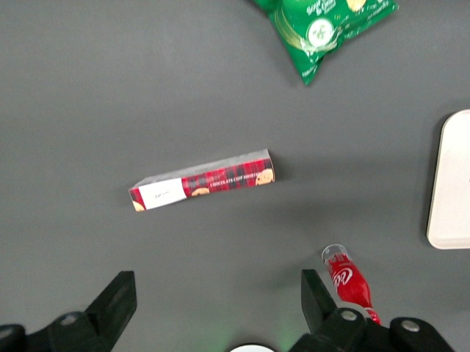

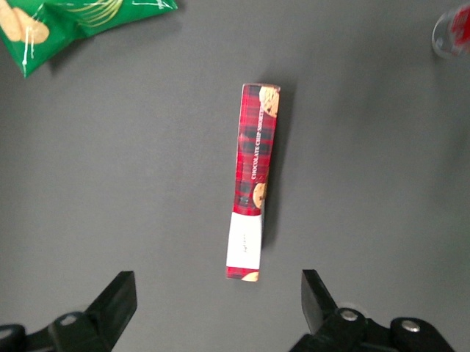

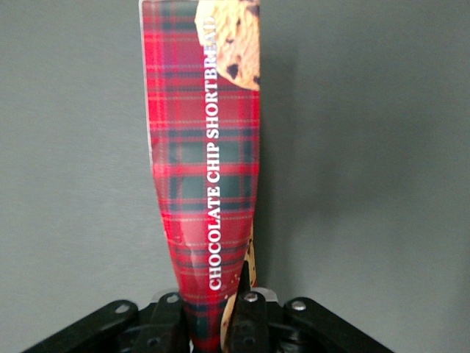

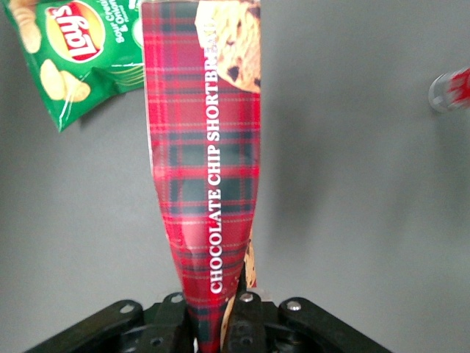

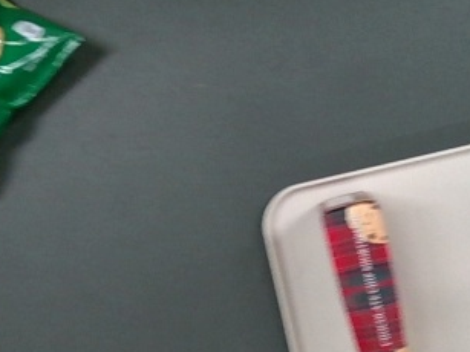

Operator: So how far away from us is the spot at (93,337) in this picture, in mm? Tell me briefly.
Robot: It's roughly 516 mm from the lens.
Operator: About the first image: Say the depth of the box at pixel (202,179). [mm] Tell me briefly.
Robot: Depth: 445 mm.
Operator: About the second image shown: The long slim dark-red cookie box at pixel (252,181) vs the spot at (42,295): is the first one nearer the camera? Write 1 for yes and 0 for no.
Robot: 1
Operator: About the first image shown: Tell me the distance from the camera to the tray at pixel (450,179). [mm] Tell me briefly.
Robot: Estimated at 518 mm.
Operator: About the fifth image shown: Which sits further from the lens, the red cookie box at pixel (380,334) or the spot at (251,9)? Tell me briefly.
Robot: Looks like the spot at (251,9).
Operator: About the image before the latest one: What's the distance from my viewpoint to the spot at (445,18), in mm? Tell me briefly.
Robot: 386 mm or so.
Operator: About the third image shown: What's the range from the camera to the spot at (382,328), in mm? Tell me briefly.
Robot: Its depth is about 205 mm.
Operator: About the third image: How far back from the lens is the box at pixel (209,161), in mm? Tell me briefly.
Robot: The camera is 98 mm from the box at pixel (209,161).
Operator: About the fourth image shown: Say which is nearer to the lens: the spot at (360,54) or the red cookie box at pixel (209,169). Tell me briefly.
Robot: That would be the red cookie box at pixel (209,169).
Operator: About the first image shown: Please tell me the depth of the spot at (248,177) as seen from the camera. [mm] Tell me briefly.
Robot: Maybe 445 mm.
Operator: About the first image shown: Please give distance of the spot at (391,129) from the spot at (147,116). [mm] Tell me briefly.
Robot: Roughly 434 mm in a straight line.
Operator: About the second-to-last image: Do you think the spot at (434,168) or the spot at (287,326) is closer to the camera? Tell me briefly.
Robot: The spot at (287,326) is the nearer one.
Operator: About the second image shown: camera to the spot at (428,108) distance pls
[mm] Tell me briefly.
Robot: It's about 371 mm away.
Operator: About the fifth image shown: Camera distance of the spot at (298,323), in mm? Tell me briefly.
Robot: 500 mm.
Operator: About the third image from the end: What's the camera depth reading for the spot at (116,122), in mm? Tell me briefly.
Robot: It's about 187 mm away.
